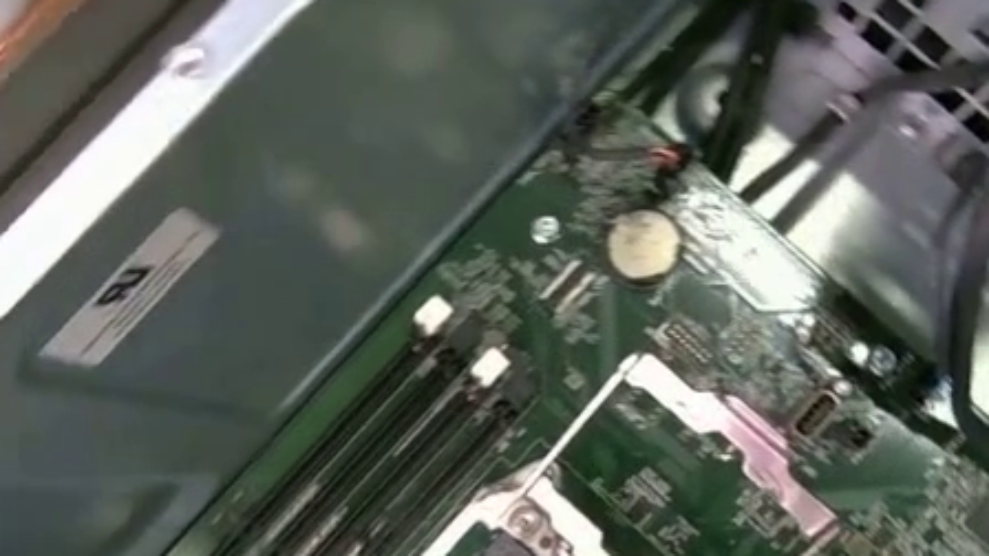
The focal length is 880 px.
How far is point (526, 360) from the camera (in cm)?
24.5
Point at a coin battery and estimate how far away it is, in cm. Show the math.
Pixel: (641, 248)
Endpoints: (605, 248), (681, 248)
Size in the image = 681 - 605 = 76 px
Real size ≈ 2.1 cm
Depth = focal length · real size / size in the image = 880 · 2.1 / 76 = 24.3 cm
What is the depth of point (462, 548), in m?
0.24
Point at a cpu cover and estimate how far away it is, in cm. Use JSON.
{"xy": [753, 448], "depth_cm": 24.3}
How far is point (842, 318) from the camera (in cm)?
24.5
